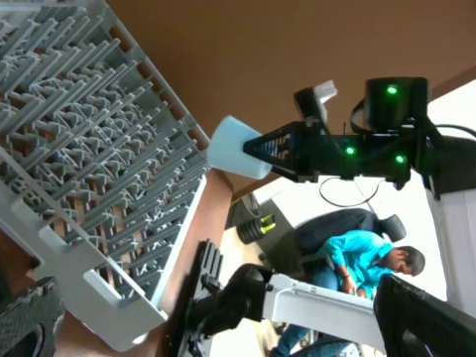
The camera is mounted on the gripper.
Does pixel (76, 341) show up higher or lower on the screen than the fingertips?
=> Lower.
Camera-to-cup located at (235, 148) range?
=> Approx. 44.4 cm.
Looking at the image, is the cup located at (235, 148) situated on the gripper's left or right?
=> Right.
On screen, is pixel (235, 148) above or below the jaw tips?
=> Above.
